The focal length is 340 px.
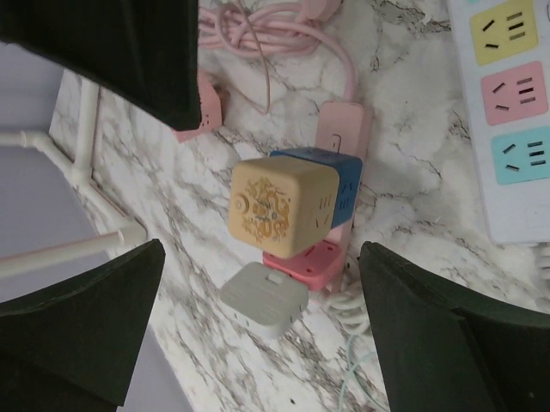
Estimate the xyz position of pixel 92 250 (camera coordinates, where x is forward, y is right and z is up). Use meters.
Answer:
(0.496, -0.275, -0.060)

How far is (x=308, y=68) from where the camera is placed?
339mm

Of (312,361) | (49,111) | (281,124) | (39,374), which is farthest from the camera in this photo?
(49,111)

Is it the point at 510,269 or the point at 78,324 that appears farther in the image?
the point at 510,269

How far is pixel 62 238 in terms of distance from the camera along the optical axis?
0.66 metres

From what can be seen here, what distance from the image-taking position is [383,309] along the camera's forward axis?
121mm

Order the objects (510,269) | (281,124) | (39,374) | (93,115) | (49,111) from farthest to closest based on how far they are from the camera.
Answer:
(49,111) → (93,115) → (281,124) → (510,269) → (39,374)

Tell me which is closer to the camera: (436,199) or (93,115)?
(436,199)

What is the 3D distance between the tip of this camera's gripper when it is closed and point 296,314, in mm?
132

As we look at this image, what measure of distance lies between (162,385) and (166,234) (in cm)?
28.1

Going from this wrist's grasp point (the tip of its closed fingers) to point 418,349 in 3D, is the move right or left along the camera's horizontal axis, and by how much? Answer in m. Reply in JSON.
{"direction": "right", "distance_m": 0.045}

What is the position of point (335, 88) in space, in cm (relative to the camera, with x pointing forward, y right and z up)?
(32.7, 5.7, 11.8)

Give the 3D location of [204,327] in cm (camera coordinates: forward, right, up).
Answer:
(52.5, -11.5, -18.4)

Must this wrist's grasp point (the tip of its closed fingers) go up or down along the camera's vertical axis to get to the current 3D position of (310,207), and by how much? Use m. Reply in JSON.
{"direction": "up", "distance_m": 0.021}

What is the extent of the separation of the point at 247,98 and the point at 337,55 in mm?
119

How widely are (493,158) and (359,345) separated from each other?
233 millimetres

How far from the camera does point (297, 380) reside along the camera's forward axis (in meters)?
0.43

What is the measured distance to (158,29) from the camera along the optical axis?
0.13 meters

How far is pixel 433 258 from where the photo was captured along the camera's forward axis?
0.990ft

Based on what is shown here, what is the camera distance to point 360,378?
1.217 feet

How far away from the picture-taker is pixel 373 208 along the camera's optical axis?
327 mm

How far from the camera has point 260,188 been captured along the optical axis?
0.22 meters

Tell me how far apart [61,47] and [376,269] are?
0.14m

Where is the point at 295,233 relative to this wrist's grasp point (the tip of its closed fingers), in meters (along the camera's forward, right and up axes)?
(0.063, 0.018, 0.004)

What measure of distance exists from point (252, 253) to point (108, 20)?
1.112 feet

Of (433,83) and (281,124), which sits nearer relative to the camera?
(433,83)

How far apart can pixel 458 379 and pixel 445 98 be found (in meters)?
0.26
